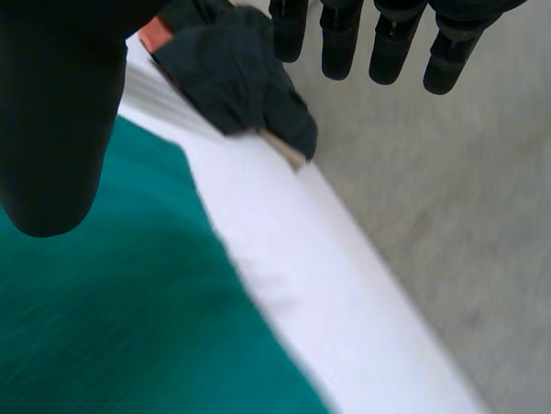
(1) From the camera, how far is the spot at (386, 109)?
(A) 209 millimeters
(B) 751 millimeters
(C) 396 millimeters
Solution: (B) 751 millimeters
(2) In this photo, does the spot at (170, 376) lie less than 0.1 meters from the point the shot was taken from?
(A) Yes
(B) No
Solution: (B) No
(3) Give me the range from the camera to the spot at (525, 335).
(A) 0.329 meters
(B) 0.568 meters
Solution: (B) 0.568 meters
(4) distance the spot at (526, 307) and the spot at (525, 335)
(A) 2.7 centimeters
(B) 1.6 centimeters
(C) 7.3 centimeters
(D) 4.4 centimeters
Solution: (D) 4.4 centimeters
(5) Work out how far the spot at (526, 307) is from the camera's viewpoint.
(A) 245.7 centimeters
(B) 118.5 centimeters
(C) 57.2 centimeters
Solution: (C) 57.2 centimeters
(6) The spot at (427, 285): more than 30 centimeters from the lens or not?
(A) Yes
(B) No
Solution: (A) Yes
